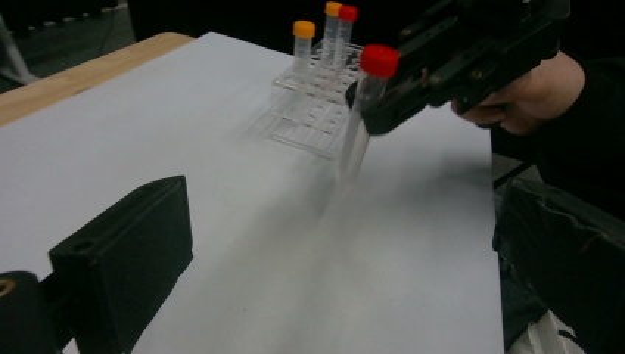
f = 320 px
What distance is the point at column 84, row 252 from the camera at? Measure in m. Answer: 0.055
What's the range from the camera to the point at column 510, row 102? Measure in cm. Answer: 24.6
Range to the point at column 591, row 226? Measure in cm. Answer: 6.3
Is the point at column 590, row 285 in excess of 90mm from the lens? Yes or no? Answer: no
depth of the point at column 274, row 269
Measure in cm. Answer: 25.0
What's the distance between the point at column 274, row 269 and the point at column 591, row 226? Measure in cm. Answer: 21.4
